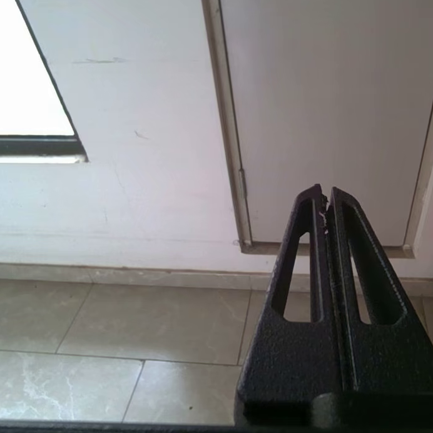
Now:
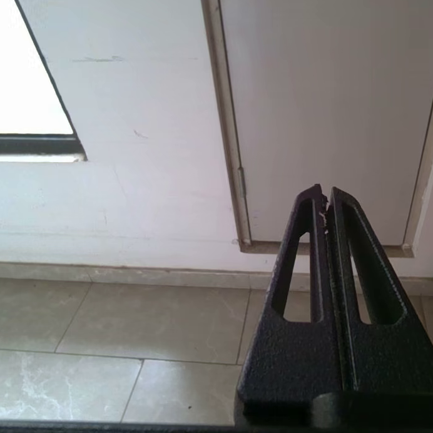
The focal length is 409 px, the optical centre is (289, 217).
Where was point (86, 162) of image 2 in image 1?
[87, 163]
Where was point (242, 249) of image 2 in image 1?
[243, 250]
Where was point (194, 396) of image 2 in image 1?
[195, 397]
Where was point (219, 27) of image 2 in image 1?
[220, 28]
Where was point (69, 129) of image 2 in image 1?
[70, 131]
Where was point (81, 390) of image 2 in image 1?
[82, 391]
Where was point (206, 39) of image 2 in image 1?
[206, 41]
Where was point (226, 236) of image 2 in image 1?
[226, 237]
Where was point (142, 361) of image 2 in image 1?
[143, 362]
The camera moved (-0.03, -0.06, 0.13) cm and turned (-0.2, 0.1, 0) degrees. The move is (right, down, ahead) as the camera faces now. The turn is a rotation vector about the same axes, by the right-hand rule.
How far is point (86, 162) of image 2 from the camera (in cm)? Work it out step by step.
Same point in image 1: (87, 163)
Lens distortion: small
Without the rotation = (87, 163) rotated by (0.2, -0.1, 0) degrees = (86, 161)
Parallax in y = 161 − 162 = -1 px, too small to triangulate
Depth by eye ≈ 116.7 cm
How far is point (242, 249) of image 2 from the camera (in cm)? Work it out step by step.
Same point in image 1: (243, 250)
Lens distortion: small
Without the rotation = (243, 250) rotated by (0.2, -0.1, 0) degrees = (242, 249)
Parallax in x = 242 − 242 = 0 px, too small to triangulate
Depth by eye ≈ 134.7 cm
